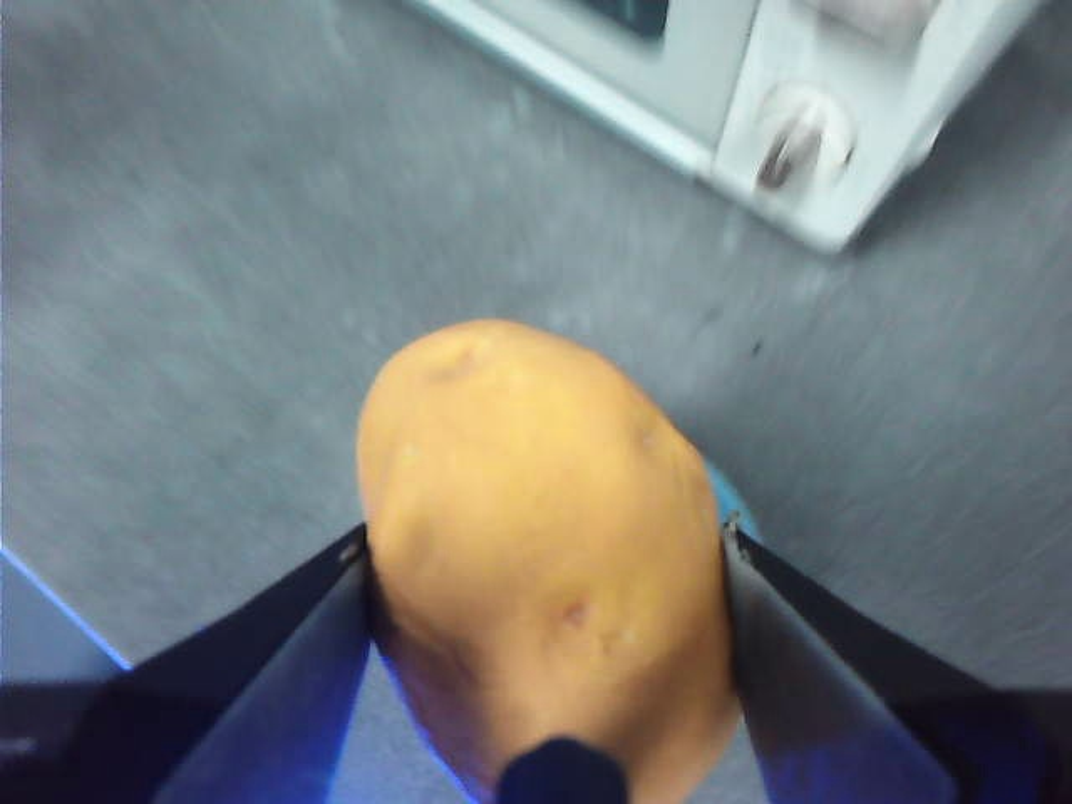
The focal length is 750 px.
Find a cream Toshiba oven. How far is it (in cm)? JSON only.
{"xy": [794, 104], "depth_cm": 26.0}
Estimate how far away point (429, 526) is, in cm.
10.6
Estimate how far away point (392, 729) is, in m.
0.279
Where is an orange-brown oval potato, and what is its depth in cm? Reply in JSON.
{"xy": [541, 515], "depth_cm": 10.5}
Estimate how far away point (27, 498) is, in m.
0.310
